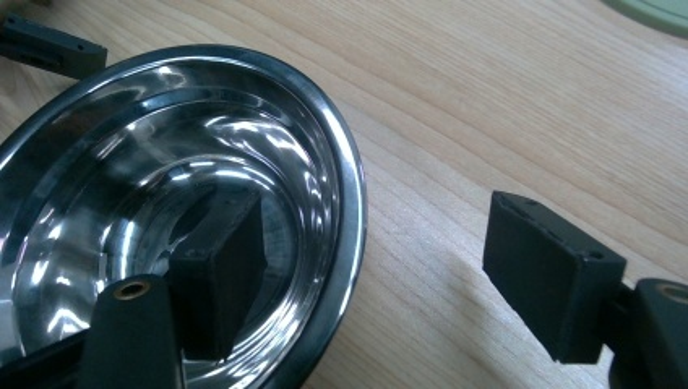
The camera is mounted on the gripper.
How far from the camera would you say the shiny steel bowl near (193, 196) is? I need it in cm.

14.5 cm

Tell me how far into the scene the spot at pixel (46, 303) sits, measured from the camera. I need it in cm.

11.8 cm

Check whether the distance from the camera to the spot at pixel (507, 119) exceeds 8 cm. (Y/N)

Y

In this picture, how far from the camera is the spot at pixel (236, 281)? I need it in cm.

7.8 cm

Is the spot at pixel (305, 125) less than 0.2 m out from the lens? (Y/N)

Y

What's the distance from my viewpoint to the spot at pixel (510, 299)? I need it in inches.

3.5 in

